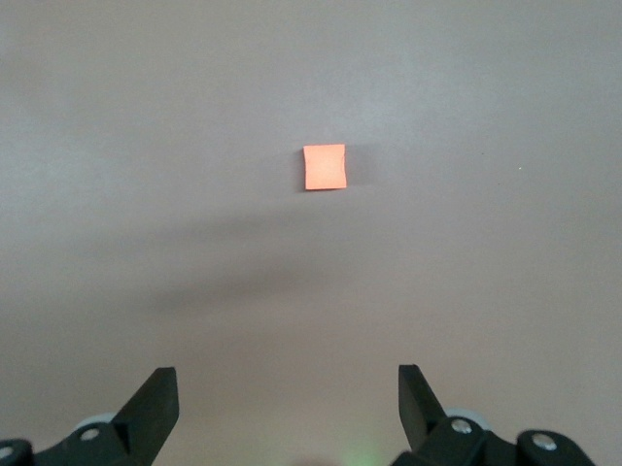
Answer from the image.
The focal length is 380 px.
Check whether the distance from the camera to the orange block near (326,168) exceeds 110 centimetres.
nope
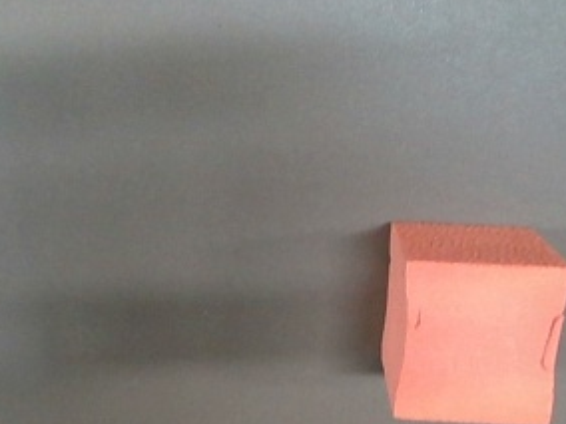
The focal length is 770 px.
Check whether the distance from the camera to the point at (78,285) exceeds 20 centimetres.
yep
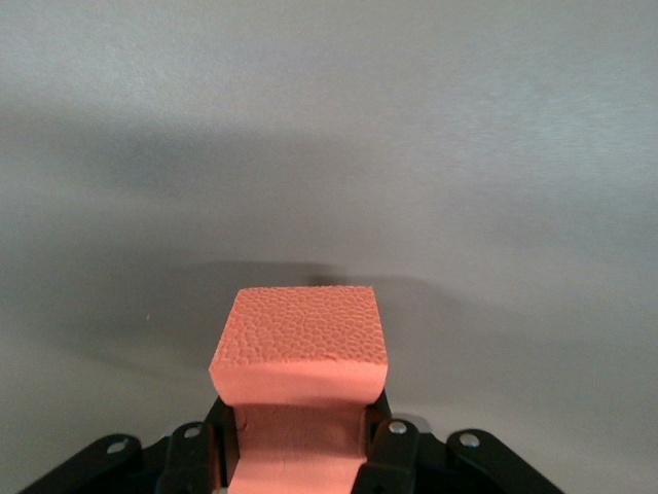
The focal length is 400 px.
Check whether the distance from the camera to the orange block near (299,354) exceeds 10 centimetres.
yep
